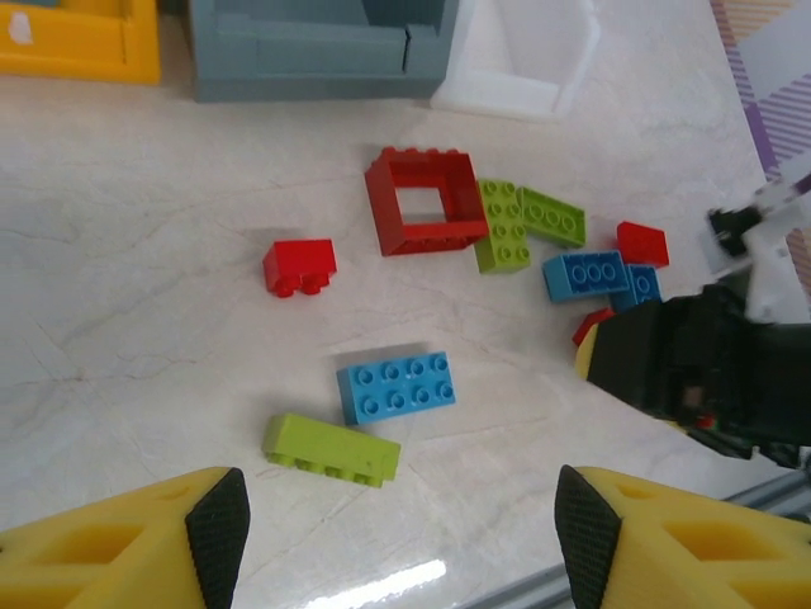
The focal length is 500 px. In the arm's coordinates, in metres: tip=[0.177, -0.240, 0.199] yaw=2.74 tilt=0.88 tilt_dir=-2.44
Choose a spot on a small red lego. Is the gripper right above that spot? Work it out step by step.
Small red lego: at (298, 267)
Going straight down, the gripper lands at: (225, 476)
Gap right in the image ≈ 0.022 m
Gap up in the image ≈ 0.103 m
Image right, in the arm's axes = (cos(yaw), sin(yaw)) = (cos(2.74), sin(2.74)) = (-0.920, 0.391)
Image up, in the arm's axes = (-sin(yaw), cos(yaw)) = (-0.391, -0.920)
Move = gap right · image right + gap up · image up = 0.022 · (-0.920, 0.391) + 0.103 · (-0.391, -0.920) = (-0.061, -0.086) m
Target = tip + move = (0.177, -0.240) + (-0.061, -0.086) = (0.116, -0.326) m
Length of the move = √((-0.061)² + (-0.086)²) = 0.105 m
Lined up (within 0.02 m)? 0.105 ≥ 0.02, so no
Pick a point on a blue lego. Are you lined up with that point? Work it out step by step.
Blue lego: at (397, 386)
Going straight down, the gripper lands at: (225, 476)
Gap right in the image ≈ 0.084 m
Gap up in the image ≈ 0.047 m
Image right, in the arm's axes = (cos(yaw), sin(yaw)) = (cos(2.74), sin(2.74)) = (-0.920, 0.391)
Image up, in the arm's axes = (-sin(yaw), cos(yaw)) = (-0.391, -0.920)
Move = gap right · image right + gap up · image up = 0.084 · (-0.920, 0.391) + 0.047 · (-0.391, -0.920) = (-0.096, -0.010) m
Target = tip + move = (0.177, -0.240) + (-0.096, -0.010) = (0.081, -0.250) m
Length of the move = √((-0.096)² + (-0.010)²) = 0.097 m
Lined up (within 0.02 m)? 0.097 ≥ 0.02, so no
